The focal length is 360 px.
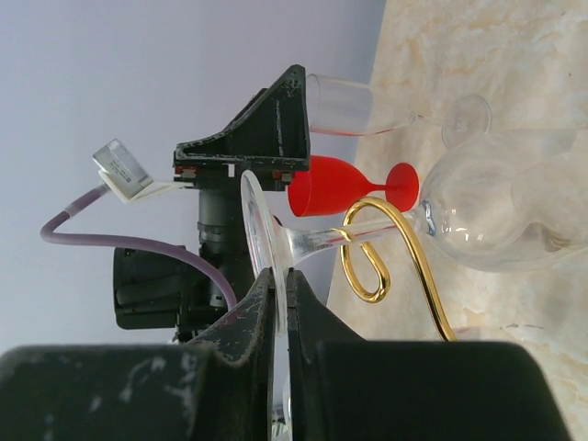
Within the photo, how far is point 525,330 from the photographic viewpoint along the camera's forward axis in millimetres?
360

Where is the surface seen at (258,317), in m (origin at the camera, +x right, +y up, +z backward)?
(-0.009, -0.023, -0.090)

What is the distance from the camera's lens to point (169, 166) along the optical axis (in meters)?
0.605

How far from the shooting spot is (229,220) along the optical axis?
31.0 cm

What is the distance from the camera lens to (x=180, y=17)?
53.1cm

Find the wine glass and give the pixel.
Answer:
(487,207)

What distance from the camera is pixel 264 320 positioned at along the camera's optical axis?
3.56 inches

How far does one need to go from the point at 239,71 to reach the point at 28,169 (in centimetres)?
35.6

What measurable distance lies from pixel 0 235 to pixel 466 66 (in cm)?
69.9

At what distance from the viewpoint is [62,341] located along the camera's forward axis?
64.6 centimetres

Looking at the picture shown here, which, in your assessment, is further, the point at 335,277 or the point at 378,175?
the point at 335,277

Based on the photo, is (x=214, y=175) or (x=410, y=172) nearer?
(x=214, y=175)

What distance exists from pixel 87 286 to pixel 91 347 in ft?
2.280

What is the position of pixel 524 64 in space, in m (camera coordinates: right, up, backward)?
(0.233, 0.161, -0.360)

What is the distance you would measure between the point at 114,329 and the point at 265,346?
71.5 cm

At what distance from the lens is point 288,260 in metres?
0.152

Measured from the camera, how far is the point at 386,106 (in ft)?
1.208

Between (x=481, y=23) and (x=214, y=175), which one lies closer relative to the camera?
(x=214, y=175)
